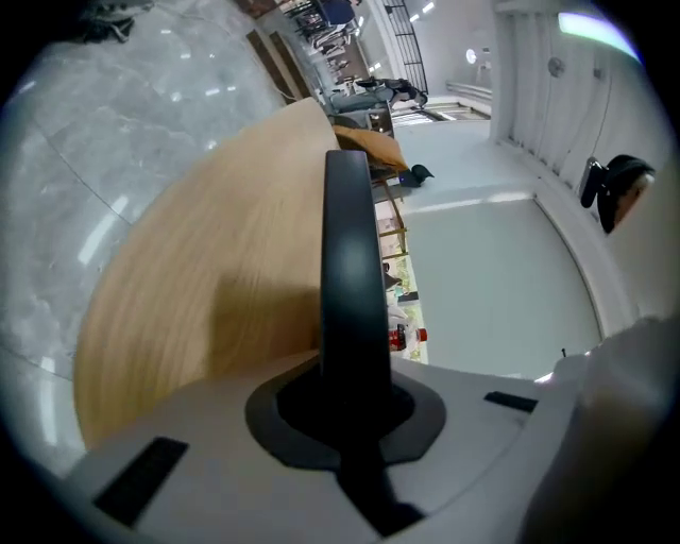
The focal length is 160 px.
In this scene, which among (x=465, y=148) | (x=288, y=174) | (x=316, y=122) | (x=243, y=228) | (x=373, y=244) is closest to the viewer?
(x=373, y=244)

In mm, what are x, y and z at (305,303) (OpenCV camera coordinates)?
(-41, 41, 189)

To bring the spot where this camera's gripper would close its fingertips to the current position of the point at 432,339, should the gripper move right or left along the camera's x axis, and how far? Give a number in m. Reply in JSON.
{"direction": "right", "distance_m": 0.671}

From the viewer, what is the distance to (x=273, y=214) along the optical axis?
0.509ft

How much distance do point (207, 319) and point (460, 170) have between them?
2330 millimetres

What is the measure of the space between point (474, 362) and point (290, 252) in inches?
54.50

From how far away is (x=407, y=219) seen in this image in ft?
5.277

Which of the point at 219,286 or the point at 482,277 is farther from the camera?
the point at 482,277

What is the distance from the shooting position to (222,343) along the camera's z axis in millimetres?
84

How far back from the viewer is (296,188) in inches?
8.25

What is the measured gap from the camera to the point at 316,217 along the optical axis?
26.0cm

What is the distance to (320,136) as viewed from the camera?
366 mm

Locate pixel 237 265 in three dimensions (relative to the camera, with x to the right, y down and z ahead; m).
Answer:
(-0.075, -0.003, 0.107)

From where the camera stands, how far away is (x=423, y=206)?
1.564m

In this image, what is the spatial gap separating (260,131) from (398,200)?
159.0 centimetres

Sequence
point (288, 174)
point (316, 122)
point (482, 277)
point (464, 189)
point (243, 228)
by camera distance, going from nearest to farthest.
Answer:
point (243, 228), point (288, 174), point (316, 122), point (482, 277), point (464, 189)

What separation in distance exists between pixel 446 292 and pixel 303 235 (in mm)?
1322

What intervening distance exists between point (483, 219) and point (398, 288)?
4.054 ft

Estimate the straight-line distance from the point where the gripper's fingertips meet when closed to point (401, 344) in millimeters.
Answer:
251

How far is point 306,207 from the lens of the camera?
0.759ft

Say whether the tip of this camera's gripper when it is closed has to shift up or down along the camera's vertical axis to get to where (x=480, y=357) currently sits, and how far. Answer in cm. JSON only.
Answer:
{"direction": "down", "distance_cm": 57.6}

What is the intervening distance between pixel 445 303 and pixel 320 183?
4.141 ft

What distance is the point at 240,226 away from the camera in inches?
4.46

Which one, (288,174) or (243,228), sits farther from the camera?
(288,174)

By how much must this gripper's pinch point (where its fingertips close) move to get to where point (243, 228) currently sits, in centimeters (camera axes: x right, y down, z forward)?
(-8.5, -8.6, 0.7)

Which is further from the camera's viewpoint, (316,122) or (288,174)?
(316,122)

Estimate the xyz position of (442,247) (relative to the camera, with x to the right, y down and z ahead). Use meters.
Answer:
(0.951, -0.206, 1.338)
